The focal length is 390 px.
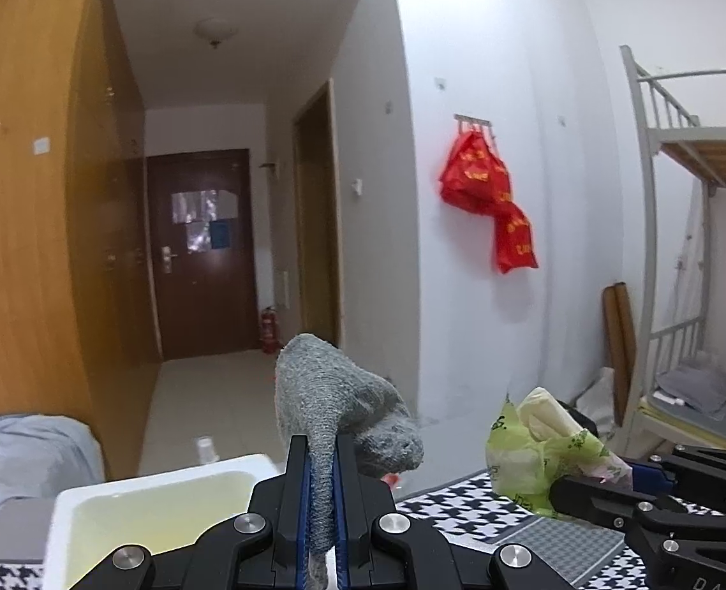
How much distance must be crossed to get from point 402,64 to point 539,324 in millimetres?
1342

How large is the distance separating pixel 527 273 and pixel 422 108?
0.88m

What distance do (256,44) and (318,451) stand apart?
298.8 centimetres

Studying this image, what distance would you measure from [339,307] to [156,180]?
240.7 cm

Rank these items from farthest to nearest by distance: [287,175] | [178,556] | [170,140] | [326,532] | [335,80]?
[170,140]
[287,175]
[335,80]
[326,532]
[178,556]

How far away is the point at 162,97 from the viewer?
3.00 meters

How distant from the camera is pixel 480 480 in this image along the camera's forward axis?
0.50m

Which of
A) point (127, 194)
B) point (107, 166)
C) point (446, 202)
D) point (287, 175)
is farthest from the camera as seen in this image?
point (287, 175)

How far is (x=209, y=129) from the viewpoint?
3.47m

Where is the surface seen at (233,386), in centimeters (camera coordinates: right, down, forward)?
(-100.5, 70.0, 287.4)

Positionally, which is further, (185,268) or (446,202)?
(185,268)

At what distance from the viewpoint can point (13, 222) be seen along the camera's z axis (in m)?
0.94

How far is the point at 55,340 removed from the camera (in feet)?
3.46

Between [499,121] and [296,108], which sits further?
[296,108]

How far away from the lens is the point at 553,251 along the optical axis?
5.940 feet

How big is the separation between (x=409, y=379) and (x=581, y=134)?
1683 millimetres

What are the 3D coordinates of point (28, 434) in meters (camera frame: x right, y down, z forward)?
(-1.124, 0.437, 0.905)

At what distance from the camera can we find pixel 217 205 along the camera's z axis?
3592 mm

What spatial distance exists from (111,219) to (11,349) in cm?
103.2

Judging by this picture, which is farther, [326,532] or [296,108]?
[296,108]

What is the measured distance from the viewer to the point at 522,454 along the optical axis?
150mm

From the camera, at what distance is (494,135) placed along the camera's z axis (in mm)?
1583

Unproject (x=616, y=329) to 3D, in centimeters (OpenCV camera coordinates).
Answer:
(156.1, 15.6, 204.2)
